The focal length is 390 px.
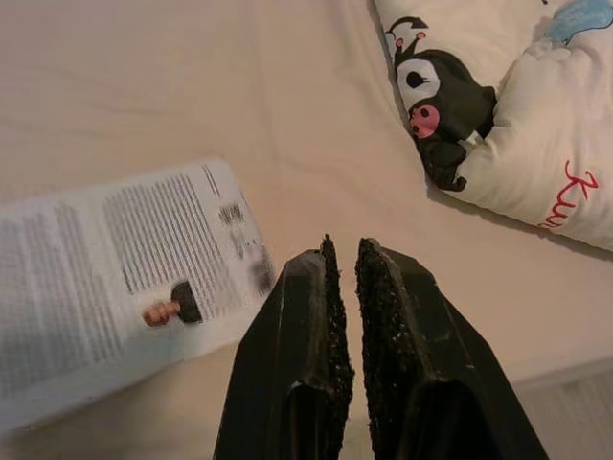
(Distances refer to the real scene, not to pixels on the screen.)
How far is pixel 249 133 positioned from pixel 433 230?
0.214 meters

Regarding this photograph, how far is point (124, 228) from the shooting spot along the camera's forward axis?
29.8 centimetres

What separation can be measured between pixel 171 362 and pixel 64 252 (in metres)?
0.112

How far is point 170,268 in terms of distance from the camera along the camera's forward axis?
11.73 inches

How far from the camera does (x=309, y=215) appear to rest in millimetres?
363

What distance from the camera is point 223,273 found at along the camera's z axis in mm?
311

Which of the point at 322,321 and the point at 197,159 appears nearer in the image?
the point at 322,321

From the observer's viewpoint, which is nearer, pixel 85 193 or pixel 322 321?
pixel 322 321

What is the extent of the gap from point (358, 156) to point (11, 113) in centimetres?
31.2

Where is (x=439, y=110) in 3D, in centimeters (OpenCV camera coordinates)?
(14.5, -12.8, 43.2)

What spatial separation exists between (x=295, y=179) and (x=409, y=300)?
12.19 inches

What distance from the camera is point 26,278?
0.262m

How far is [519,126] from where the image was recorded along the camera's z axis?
0.395m

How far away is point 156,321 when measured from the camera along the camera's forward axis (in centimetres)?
27.9

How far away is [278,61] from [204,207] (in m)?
0.206

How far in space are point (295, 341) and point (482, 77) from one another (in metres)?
0.487

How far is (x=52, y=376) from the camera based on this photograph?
9.65 inches

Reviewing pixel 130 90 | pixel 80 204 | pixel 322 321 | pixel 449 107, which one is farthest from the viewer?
pixel 449 107

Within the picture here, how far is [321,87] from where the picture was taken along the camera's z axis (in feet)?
1.438

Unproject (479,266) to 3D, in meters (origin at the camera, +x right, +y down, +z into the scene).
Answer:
(0.179, 0.045, 0.407)

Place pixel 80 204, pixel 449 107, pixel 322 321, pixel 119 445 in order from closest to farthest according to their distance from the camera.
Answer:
pixel 322 321
pixel 119 445
pixel 80 204
pixel 449 107

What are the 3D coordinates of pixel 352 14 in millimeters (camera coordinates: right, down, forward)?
(57, -280, 512)

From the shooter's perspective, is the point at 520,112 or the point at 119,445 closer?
the point at 119,445
